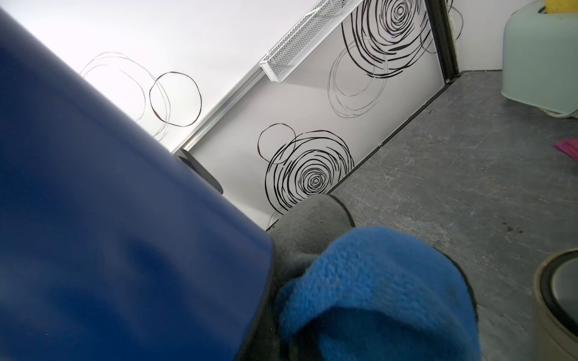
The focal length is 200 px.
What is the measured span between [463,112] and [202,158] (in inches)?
27.53

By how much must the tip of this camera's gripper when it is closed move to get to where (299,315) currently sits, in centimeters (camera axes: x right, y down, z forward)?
(0.5, -1.0, -3.1)

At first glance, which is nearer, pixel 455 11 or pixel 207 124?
pixel 207 124

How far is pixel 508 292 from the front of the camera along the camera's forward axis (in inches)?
11.35

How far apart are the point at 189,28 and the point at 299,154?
1.324 ft

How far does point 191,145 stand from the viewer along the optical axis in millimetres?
518

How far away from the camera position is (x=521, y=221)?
1.066 ft

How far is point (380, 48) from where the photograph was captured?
58.3cm

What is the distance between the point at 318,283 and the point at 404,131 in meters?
0.665

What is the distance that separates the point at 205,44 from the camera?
1.536 feet

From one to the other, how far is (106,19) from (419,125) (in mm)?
787

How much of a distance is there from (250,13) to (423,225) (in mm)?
578

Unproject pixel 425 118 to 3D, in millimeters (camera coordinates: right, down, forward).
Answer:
(415, -166, 585)

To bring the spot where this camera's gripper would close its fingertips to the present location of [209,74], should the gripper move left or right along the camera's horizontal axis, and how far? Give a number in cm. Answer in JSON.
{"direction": "left", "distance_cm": 18.1}

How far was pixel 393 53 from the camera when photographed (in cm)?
59.7

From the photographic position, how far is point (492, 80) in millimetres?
522

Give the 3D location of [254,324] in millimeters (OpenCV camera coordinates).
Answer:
(-9, 43, 64)

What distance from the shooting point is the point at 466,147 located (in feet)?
1.497

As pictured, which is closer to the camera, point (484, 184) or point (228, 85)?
point (484, 184)

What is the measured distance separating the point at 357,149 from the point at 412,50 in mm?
312

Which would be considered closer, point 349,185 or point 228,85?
point 228,85

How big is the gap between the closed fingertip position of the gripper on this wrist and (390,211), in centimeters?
45.7

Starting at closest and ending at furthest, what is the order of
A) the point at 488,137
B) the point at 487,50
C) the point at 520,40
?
1. the point at 520,40
2. the point at 488,137
3. the point at 487,50

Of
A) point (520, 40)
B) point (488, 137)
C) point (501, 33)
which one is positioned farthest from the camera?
point (501, 33)

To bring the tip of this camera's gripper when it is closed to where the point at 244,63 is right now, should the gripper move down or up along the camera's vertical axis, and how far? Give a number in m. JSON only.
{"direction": "up", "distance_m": 0.320}

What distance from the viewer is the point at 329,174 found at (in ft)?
2.302

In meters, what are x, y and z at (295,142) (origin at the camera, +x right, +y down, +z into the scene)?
(0.037, -0.108, 0.625)
